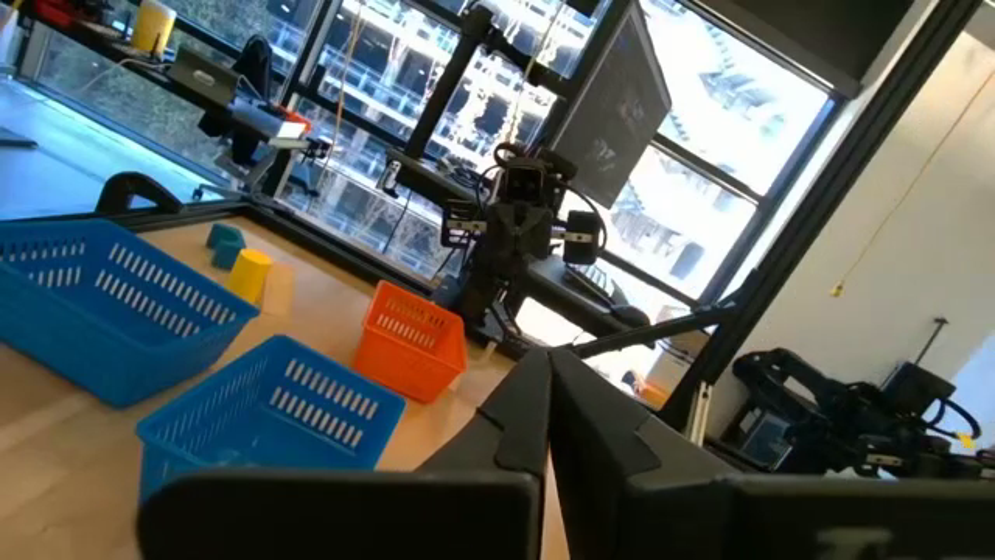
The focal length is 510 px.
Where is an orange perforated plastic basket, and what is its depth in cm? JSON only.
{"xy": [392, 349], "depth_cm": 49.0}
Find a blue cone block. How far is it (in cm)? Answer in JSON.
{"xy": [223, 232], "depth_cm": 57.9}
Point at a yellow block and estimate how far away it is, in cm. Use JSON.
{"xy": [246, 280], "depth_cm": 47.9}
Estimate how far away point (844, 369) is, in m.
2.966
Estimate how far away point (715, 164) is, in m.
3.436
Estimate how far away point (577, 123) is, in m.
1.058
